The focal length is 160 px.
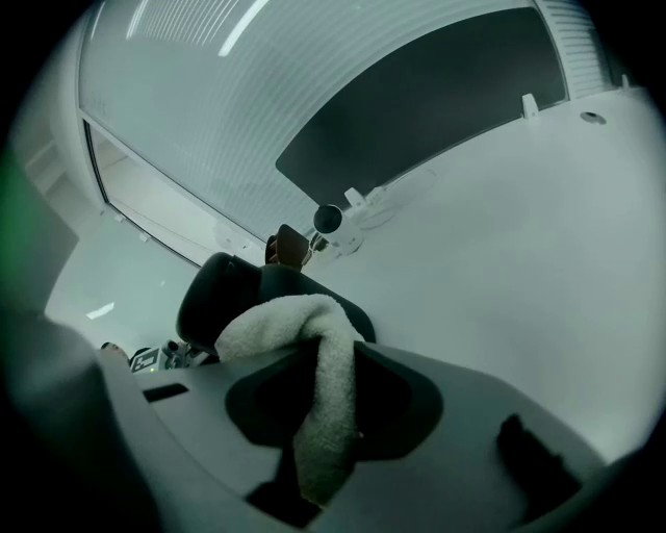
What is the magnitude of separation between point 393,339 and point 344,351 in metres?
0.127

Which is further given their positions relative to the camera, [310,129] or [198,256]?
[198,256]

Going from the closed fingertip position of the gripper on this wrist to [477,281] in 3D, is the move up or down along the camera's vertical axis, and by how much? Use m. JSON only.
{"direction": "up", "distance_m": 0.035}

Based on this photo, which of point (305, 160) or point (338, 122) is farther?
point (305, 160)

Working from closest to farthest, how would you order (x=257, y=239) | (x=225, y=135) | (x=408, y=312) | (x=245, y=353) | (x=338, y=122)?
1. (x=245, y=353)
2. (x=408, y=312)
3. (x=338, y=122)
4. (x=225, y=135)
5. (x=257, y=239)

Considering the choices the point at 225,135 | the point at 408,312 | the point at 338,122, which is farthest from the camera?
the point at 225,135

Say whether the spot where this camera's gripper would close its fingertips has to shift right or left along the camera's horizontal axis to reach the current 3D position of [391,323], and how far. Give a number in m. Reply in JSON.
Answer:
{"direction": "right", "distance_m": 0.084}

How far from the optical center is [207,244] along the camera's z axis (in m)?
1.375

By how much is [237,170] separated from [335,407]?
0.646 metres

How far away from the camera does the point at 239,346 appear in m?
0.075

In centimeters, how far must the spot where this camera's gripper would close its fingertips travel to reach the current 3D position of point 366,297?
16.3

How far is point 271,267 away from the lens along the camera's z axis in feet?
0.507

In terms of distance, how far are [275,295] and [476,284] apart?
0.217 meters

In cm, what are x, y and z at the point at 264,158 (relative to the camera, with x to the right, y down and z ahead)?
(-22.1, -33.4, 40.8)

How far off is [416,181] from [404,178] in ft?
0.169

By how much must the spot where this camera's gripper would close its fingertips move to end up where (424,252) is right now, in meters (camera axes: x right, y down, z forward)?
(0.142, -0.074, 0.116)

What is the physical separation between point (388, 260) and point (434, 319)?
0.415 ft

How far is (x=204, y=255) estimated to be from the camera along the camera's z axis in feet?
4.311

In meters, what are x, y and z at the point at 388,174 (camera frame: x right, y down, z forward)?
(0.136, -0.239, 0.363)

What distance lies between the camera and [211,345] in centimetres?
9.7

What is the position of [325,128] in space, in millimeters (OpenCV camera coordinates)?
(-25, -314, 291)

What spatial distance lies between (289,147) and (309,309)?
0.414 m

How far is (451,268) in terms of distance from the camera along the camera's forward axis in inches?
7.09

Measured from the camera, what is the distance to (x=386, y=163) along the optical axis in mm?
342

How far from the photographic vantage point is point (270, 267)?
155 mm

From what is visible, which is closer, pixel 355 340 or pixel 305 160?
pixel 355 340

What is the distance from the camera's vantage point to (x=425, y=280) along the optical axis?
20.0 cm
